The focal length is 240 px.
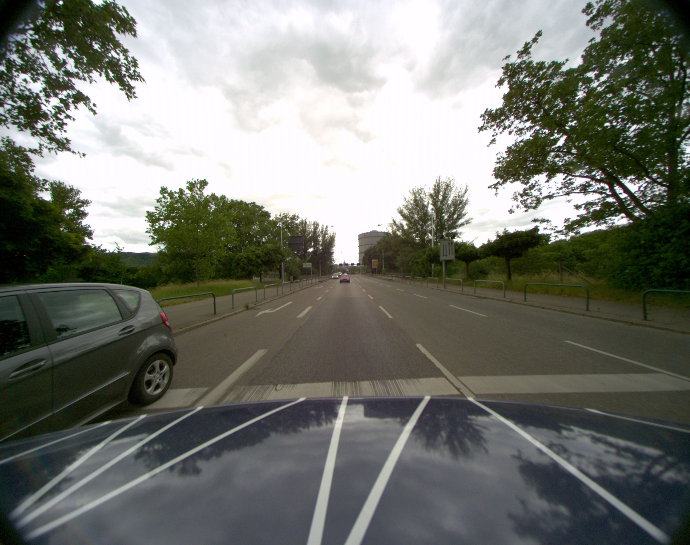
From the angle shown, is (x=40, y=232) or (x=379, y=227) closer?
(x=40, y=232)

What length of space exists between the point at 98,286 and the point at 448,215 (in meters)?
71.3

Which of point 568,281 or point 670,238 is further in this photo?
point 568,281

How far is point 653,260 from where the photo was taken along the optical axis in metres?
9.54

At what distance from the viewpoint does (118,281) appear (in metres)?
47.5

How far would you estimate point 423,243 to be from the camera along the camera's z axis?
44.9 metres

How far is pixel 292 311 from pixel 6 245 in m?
8.66

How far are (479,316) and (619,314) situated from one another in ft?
14.8

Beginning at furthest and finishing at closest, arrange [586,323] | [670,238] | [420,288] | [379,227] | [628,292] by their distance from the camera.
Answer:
[379,227] → [420,288] → [628,292] → [670,238] → [586,323]

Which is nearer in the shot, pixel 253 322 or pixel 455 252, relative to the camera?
pixel 253 322

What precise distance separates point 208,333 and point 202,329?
27.5 inches

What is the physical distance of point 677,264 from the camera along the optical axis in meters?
8.72

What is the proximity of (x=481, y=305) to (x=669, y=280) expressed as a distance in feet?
20.9

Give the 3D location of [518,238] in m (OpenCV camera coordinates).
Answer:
(12.02, -2.58, 16.90)

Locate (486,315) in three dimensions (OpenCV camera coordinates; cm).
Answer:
(561, 160, 968)

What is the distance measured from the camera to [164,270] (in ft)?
87.8

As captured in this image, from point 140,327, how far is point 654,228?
16.0m

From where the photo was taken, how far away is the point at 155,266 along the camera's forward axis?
2868 centimetres

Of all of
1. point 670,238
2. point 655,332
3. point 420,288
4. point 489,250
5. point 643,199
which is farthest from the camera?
point 420,288

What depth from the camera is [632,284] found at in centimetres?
1064

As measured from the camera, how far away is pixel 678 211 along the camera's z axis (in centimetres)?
878

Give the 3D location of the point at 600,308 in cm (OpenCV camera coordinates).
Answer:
(1049, 137, 1002)

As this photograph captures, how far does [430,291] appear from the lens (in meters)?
22.4
